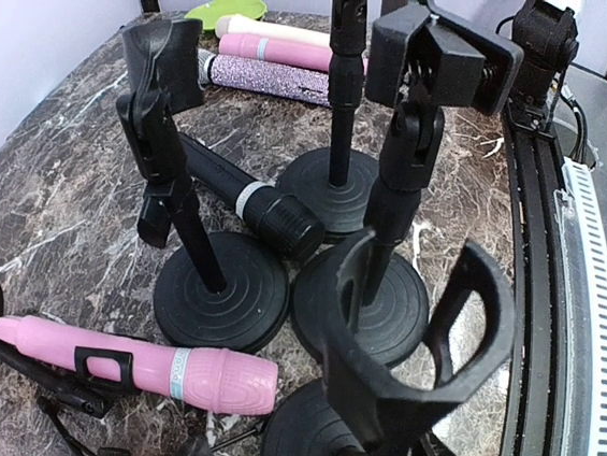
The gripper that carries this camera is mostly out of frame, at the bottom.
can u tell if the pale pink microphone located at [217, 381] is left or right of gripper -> Left
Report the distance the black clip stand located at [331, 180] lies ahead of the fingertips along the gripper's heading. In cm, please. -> 26.0 centimeters
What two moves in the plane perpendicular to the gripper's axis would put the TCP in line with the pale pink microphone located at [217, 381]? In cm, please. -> Left 5.6 centimeters, then down 7.1 centimeters
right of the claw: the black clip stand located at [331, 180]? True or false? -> True
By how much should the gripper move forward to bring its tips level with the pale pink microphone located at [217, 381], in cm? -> 10.6 centimeters
